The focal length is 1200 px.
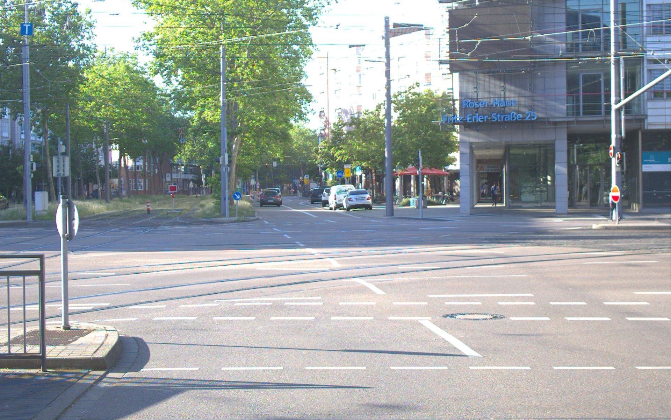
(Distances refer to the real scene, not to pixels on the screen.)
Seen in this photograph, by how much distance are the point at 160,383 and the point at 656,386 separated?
3.93m

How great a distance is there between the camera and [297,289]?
18666mm

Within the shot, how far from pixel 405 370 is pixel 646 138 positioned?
56.8 m

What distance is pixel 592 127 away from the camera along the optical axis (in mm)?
62507

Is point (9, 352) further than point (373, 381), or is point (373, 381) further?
point (9, 352)

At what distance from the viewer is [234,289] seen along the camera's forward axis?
18785 mm

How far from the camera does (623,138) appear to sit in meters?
58.3

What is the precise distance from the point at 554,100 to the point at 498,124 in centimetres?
322

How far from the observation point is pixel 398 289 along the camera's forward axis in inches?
720

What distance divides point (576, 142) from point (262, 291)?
46.3m

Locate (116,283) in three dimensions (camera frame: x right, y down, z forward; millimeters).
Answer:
(-3663, 1301, 20204)

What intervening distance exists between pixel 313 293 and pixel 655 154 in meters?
47.8

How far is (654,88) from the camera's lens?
61.6 m

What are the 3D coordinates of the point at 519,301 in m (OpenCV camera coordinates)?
(2.54, 1.30, 16.36)

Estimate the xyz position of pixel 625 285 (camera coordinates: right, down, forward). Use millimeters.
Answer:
(4564, 1228, 18709)

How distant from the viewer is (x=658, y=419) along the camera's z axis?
8.06m

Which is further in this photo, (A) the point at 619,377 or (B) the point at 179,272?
(B) the point at 179,272

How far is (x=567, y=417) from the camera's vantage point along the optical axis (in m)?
8.18

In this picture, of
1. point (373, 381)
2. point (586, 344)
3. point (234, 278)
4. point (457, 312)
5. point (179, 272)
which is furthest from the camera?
point (179, 272)

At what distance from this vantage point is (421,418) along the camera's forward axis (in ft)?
26.6

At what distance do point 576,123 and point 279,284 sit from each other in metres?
45.1

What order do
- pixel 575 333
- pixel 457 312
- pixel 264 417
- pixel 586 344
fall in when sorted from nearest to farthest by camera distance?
pixel 264 417
pixel 586 344
pixel 575 333
pixel 457 312
